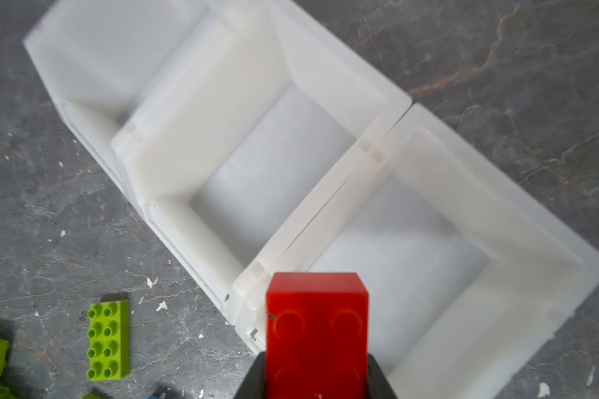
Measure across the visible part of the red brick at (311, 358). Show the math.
True size ≈ 3.1 cm
Opposite edges: (265, 358), (367, 359)
Size in pixels = √((367 − 265)² + (359 − 358)²) = 102 px
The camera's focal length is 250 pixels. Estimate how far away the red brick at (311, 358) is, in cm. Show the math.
Depth = focal length × true size ÷ size in pixels = 250 × 3.1 ÷ 102 = 7.6 cm
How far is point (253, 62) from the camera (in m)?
0.18
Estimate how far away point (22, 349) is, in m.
0.25
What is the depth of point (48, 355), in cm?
24.4
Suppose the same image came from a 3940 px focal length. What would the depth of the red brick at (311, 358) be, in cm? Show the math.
Depth = focal length × true size ÷ size in pixels = 3940 × 3.1 ÷ 102 = 119.7 cm
